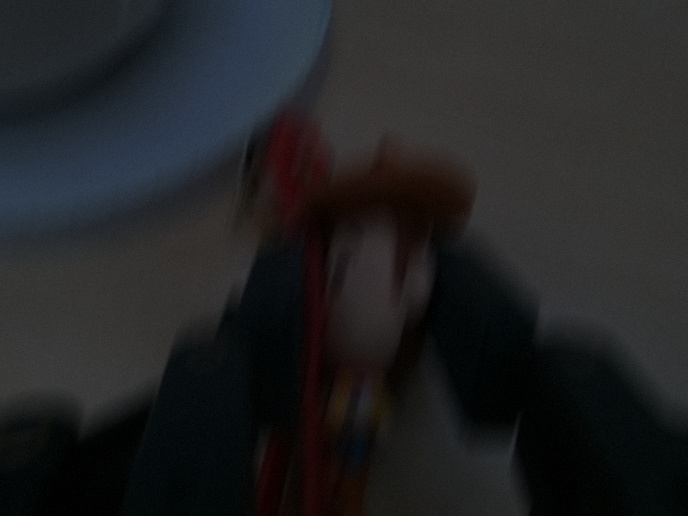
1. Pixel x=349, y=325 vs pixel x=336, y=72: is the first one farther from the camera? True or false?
false
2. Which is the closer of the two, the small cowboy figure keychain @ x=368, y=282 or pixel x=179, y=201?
small cowboy figure keychain @ x=368, y=282
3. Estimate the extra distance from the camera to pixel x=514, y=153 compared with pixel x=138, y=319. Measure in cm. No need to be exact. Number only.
3
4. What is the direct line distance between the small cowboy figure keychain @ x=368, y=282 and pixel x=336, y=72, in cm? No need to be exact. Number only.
9
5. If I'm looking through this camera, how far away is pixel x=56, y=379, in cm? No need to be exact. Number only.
11
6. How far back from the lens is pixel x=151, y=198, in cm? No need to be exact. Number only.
12
